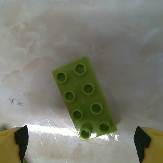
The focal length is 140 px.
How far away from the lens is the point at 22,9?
119mm

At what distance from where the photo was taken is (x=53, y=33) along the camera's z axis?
0.380 feet

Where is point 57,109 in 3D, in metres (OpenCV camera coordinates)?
(-0.022, 0.026, 0.124)

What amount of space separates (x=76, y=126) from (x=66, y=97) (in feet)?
0.085

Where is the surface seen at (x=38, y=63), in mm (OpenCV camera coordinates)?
(-39, -16, 122)

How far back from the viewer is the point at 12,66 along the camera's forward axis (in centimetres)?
12.7

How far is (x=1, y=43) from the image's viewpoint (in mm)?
127

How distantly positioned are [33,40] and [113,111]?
0.304 feet

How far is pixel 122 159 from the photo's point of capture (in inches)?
4.62

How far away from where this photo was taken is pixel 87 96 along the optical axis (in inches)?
4.15

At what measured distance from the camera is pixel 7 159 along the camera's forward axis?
0.070 m

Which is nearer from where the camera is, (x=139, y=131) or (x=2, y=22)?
(x=139, y=131)

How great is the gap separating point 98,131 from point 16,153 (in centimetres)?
5.9

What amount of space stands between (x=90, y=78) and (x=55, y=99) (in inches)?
1.60

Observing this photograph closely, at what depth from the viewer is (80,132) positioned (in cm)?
10.6

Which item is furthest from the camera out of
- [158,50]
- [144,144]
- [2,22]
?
[2,22]

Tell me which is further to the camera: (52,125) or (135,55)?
(52,125)

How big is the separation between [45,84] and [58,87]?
0.067ft

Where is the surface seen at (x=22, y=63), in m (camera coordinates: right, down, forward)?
(-0.055, -0.017, 0.125)

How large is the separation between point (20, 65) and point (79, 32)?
6.2 cm

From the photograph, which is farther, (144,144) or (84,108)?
(84,108)

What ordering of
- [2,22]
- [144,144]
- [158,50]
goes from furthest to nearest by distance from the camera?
[2,22] → [158,50] → [144,144]

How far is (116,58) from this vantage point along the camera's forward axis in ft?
0.357
